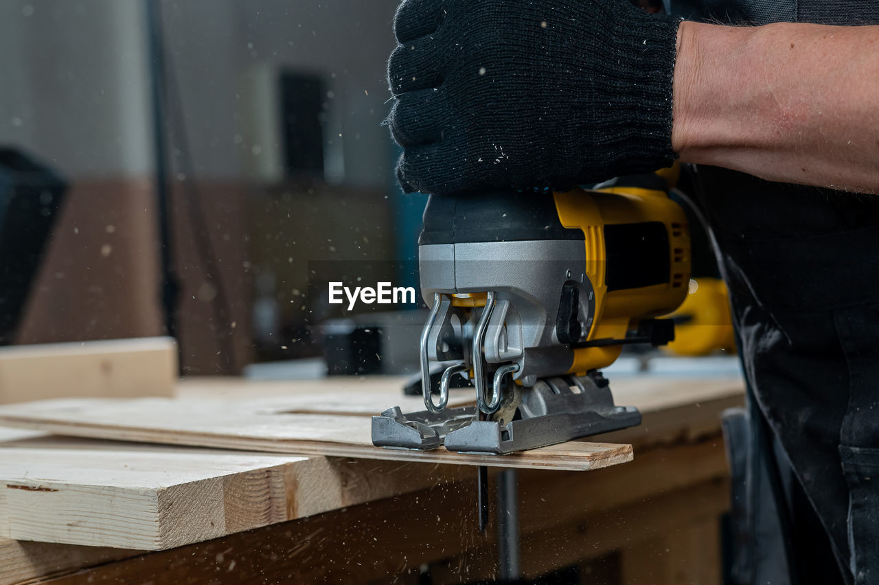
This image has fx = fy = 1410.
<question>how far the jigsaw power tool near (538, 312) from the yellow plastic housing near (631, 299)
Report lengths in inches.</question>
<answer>3.0 inches or so.</answer>
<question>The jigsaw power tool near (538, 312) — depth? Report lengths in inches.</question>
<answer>Roughly 24.9 inches.</answer>
